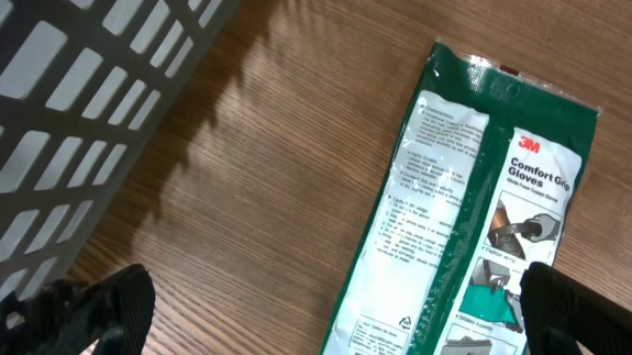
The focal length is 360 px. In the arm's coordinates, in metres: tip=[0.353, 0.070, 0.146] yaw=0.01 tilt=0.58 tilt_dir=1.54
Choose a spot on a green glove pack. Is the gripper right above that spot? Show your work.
Green glove pack: pixel (484, 175)
Spot straight below the gripper: (330, 232)
Error right in the image ≈ 0.103 m
Error up in the image ≈ 0.041 m
Image right, in the arm's axes = (cos(yaw), sin(yaw)) = (cos(0.01), sin(0.01)) = (1.000, 0.010)
Image up, in the arm's axes = (-sin(yaw), cos(yaw)) = (-0.010, 1.000)
Move = error right × image right + error up × image up = 0.103 × (1.000, 0.010) + 0.041 × (-0.010, 1.000) = (0.103, 0.042) m
Goal = tip + move = (0.353, 0.070) + (0.103, 0.042) = (0.456, 0.112) m
Length of the move = √(0.103² + 0.042²) = 0.111 m
Lined up (within 0.02 m)? 0.111 ≥ 0.02, so no
